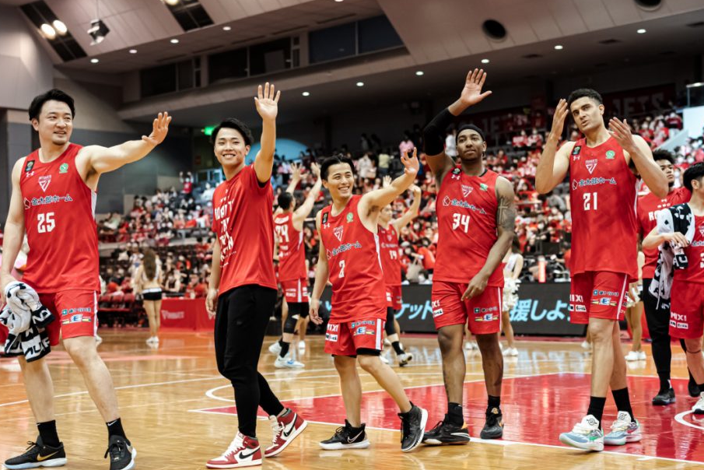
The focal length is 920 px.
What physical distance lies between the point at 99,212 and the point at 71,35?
7862 mm

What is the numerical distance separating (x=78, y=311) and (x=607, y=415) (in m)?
4.39

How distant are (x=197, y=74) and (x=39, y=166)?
30.9m

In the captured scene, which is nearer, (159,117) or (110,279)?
(159,117)

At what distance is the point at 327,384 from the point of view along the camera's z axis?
35.3 feet

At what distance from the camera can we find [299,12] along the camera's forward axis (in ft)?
96.8

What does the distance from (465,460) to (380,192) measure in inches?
76.3

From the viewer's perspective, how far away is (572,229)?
669cm

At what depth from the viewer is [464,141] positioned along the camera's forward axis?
268 inches

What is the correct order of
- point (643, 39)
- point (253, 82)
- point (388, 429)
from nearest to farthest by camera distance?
1. point (388, 429)
2. point (643, 39)
3. point (253, 82)

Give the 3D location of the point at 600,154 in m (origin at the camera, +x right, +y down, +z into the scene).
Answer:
(1.76, -0.57, 6.56)

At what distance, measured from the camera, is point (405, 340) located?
718 inches

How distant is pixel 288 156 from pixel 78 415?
3157 cm

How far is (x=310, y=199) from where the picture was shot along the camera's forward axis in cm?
983

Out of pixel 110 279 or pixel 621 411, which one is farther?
pixel 110 279

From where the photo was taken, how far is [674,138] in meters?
23.5

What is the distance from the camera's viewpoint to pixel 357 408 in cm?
658

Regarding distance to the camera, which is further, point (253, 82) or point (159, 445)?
point (253, 82)

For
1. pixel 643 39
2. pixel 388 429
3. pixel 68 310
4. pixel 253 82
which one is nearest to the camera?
pixel 68 310

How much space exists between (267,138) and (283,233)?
7.88 meters

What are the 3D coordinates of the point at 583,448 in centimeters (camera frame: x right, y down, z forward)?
(154, 142, 611)

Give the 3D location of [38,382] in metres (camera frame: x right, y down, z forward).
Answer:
(-2.09, 0.98, 6.14)

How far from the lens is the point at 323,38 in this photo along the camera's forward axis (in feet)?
104
